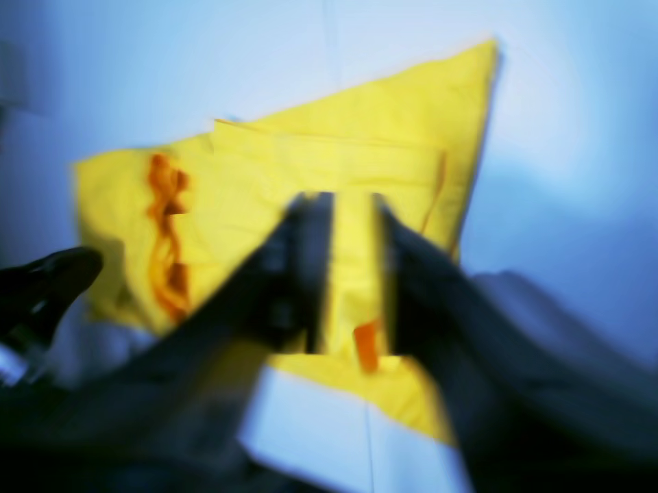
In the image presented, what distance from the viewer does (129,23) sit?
454 millimetres

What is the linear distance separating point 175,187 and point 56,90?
40.0cm

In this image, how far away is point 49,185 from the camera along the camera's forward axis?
63.9 centimetres

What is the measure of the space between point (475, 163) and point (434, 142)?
2.8 centimetres

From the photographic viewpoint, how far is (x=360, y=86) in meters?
0.25

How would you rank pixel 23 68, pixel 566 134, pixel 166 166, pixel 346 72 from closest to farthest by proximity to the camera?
pixel 566 134 < pixel 346 72 < pixel 166 166 < pixel 23 68

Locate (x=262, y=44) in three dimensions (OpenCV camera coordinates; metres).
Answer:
(-0.054, -0.166, 0.312)

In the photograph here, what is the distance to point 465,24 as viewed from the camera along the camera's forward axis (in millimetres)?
210

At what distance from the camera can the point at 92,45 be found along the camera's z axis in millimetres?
519

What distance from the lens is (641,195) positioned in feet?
0.53

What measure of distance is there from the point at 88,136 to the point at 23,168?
0.978 ft

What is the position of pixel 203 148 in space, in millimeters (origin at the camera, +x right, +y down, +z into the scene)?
(-117, -92, 358)

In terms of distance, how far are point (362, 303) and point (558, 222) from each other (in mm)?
126

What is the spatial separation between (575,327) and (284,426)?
0.24 meters

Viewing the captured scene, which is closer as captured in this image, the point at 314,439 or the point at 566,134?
the point at 566,134

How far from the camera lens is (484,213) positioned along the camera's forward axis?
20.7 cm

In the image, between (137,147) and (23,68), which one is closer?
(137,147)

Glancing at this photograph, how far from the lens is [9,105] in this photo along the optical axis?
72.6 cm

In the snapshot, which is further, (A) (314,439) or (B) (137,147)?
(B) (137,147)

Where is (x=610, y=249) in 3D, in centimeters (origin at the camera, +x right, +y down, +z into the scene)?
(13.3, 0.1, 17.1)

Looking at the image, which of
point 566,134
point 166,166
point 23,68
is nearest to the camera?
point 566,134

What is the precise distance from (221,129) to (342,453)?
28.5 centimetres

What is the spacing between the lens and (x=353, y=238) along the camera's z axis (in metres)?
0.26
